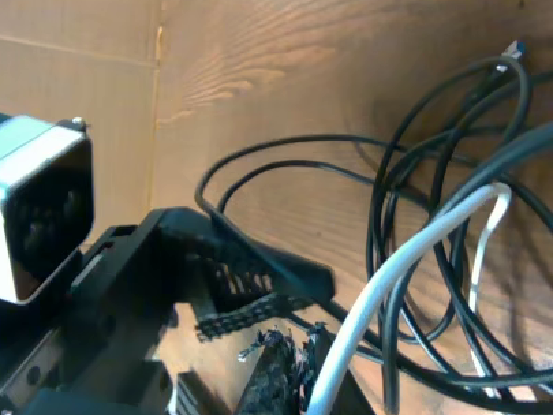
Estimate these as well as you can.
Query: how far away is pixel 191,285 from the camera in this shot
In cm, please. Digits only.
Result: 20.4
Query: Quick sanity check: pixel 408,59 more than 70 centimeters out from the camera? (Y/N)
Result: N
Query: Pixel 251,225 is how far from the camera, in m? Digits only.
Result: 0.481
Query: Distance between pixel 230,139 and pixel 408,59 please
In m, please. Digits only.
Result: 0.304
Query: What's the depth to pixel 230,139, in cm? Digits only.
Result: 54.7
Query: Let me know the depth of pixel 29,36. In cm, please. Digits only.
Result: 82.8
